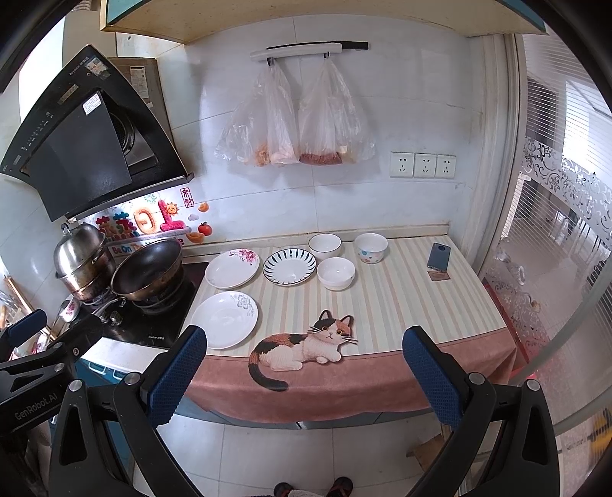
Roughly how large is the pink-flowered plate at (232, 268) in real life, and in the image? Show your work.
True size ≈ 20.1 cm
Opposite edges: (211, 285), (254, 252)
Apparent size = √((254 − 211)² + (285 − 252)²) = 54 px
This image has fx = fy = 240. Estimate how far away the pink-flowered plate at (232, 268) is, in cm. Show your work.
Depth = focal length × true size ÷ apparent size = 240 × 20.1 ÷ 54 = 89.3 cm
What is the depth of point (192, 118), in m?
0.601
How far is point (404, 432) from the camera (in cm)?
90.6
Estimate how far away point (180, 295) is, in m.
0.749
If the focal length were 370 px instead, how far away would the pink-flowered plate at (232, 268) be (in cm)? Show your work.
Depth = focal length × true size ÷ apparent size = 370 × 20.1 ÷ 54 = 137.7 cm
